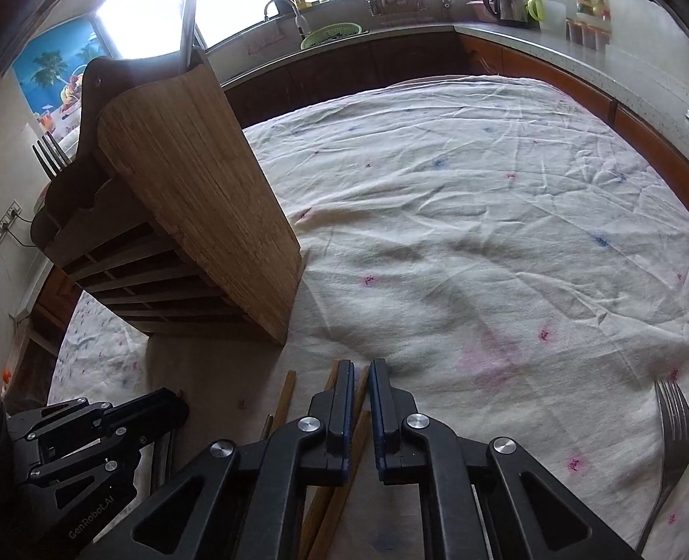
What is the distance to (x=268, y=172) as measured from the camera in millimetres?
277

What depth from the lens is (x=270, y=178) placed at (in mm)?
266

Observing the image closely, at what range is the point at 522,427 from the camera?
3.44 inches

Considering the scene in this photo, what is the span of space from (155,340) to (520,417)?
23.9cm

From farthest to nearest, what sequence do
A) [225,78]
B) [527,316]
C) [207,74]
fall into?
[225,78] > [527,316] > [207,74]

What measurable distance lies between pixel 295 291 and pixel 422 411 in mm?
98

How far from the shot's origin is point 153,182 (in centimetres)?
7.2

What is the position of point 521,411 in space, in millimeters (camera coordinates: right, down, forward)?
(73, 54, 92)

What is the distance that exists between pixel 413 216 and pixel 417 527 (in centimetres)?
16.9

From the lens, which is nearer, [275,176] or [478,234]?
[478,234]

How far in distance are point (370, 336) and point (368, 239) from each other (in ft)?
0.212

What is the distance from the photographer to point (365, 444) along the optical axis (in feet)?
0.345

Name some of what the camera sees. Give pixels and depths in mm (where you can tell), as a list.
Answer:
- white floral tablecloth [490, 200]: 163 mm
- loose steel fork [670, 426]

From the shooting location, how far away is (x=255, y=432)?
12.1cm

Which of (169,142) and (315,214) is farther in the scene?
(315,214)

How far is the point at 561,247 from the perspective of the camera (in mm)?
127

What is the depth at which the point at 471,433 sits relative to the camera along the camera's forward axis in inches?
3.71

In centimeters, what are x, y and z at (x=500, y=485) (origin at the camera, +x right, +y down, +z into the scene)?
(3.5, 4.7, 4.5)
